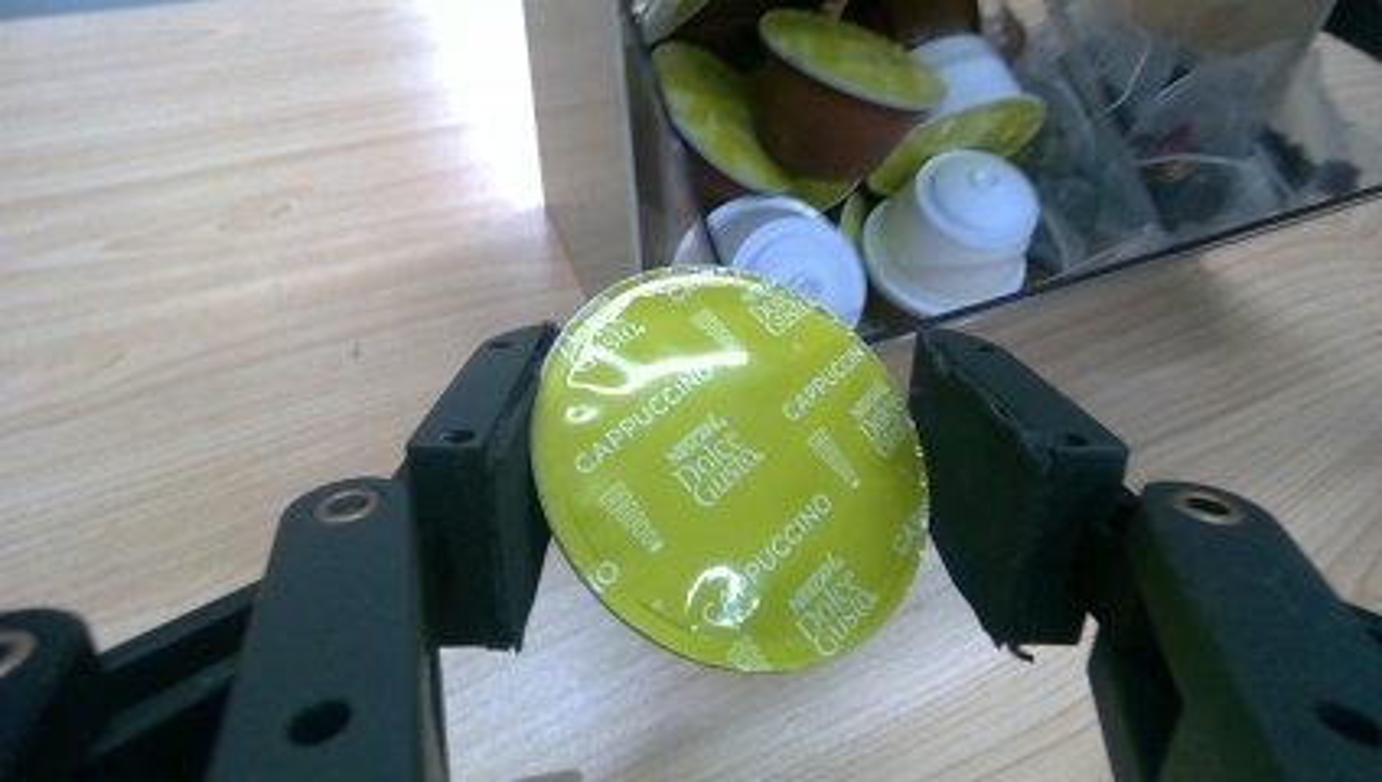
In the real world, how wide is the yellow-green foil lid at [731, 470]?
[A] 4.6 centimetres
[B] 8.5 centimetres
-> [A] 4.6 centimetres
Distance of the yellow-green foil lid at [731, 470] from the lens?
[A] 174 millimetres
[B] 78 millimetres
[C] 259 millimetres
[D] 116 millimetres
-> [B] 78 millimetres
